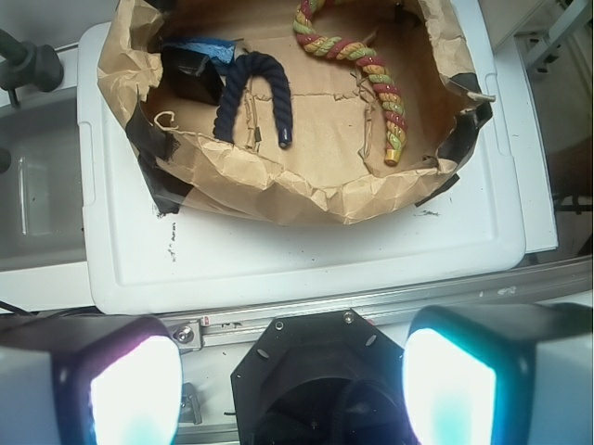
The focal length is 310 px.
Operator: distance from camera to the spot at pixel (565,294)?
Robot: 28.6 centimetres
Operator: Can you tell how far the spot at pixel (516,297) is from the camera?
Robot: 28.4 centimetres
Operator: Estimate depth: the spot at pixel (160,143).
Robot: 18.0 centimetres
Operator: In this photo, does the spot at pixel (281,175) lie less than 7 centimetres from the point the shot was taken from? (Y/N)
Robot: N
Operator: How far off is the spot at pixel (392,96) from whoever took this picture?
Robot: 26.8 centimetres
